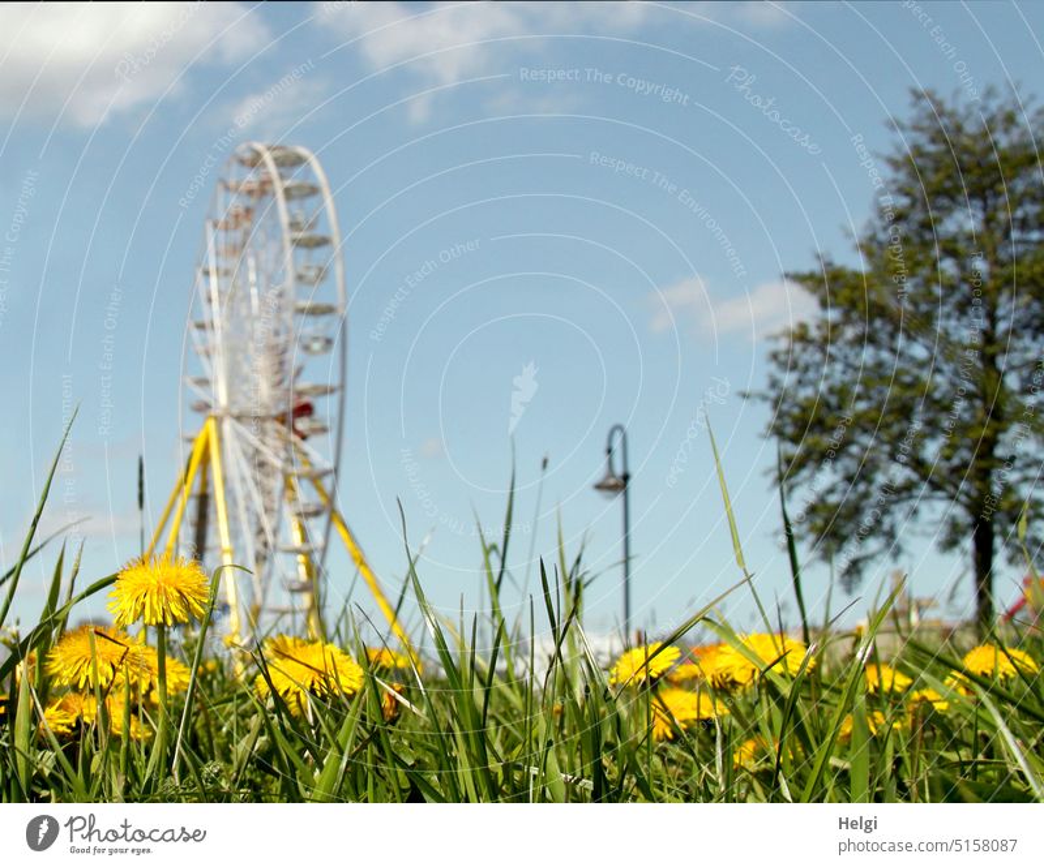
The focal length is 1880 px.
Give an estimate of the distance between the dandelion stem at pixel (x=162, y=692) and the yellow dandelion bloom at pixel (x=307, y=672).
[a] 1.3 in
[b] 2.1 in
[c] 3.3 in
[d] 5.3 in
[c]
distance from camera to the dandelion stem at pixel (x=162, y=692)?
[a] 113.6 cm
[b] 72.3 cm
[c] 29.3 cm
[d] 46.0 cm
[b]
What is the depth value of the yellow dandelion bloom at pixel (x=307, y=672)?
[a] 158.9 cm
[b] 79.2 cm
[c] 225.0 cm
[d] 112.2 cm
[b]
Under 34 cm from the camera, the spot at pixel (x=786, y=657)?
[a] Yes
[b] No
[b]
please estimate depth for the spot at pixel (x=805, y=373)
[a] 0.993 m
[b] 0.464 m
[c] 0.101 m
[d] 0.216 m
[a]
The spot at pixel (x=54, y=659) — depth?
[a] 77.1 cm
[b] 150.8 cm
[a]
